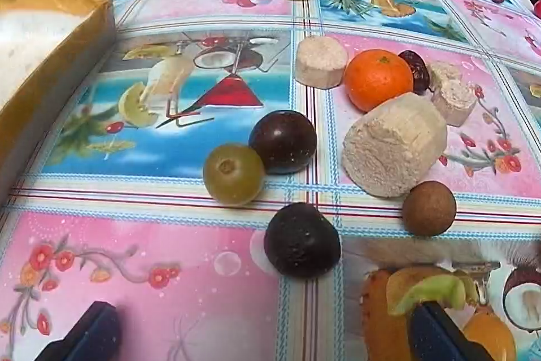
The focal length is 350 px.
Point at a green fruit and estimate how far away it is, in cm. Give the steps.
Location: (233, 175)
Opposite edges: (234, 143), (234, 207)
Span in the image = 207 - 143 = 64 px
Real span ≈ 2.3 cm
Depth = focal length * real span / span in the image = 350 * 2.3 / 64 = 12.6 cm
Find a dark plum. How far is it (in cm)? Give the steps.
Location: (302, 233)
Opposite edges: (273, 215), (328, 272)
Span in the image = sqrt((328 - 273)^2 + (272 - 215)^2) = 79 px
Real span ≈ 2.6 cm
Depth = focal length * real span / span in the image = 350 * 2.6 / 79 = 11.5 cm
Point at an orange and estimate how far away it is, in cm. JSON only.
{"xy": [378, 81], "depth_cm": 14.9}
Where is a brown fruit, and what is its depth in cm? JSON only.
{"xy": [429, 208], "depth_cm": 11.5}
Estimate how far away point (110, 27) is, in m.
0.185
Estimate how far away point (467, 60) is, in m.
0.203
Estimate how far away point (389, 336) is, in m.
0.108
